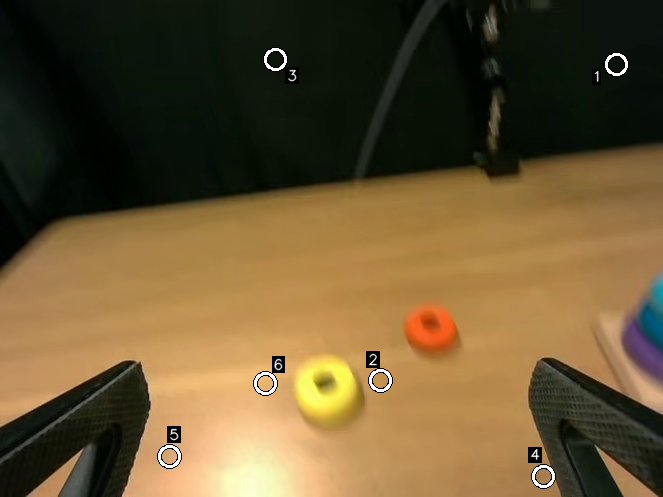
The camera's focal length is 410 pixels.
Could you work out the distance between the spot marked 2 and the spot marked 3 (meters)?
approx. 0.576 m
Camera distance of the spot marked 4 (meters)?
approx. 0.246 m
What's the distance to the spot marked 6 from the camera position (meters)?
approx. 0.328 m
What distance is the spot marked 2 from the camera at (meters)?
approx. 0.319 m
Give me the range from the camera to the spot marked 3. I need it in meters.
approx. 0.685 m
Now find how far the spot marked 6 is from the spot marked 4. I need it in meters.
approx. 0.204 m
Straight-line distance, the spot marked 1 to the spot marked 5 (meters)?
approx. 0.864 m
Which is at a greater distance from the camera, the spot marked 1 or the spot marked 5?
the spot marked 1
